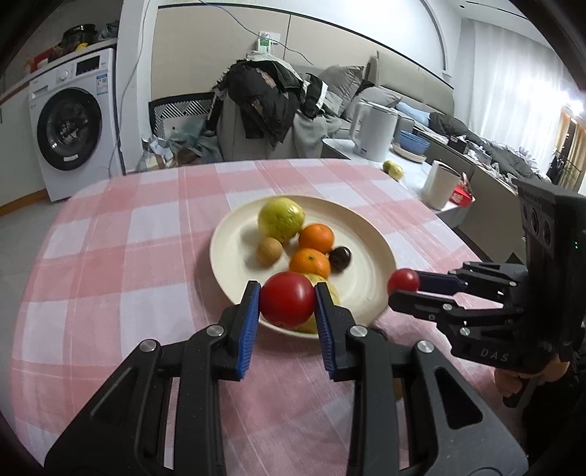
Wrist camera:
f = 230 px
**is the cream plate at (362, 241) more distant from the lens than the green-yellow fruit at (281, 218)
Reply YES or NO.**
YES

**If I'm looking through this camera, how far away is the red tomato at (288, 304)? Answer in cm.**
approx. 10.6 centimetres

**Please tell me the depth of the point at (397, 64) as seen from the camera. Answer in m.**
approx. 2.054 metres

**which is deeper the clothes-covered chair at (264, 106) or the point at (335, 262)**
the clothes-covered chair at (264, 106)

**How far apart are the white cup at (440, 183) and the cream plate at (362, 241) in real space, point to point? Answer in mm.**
approx. 552 millimetres

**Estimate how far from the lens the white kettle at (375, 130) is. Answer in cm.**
approx. 81.1 centimetres

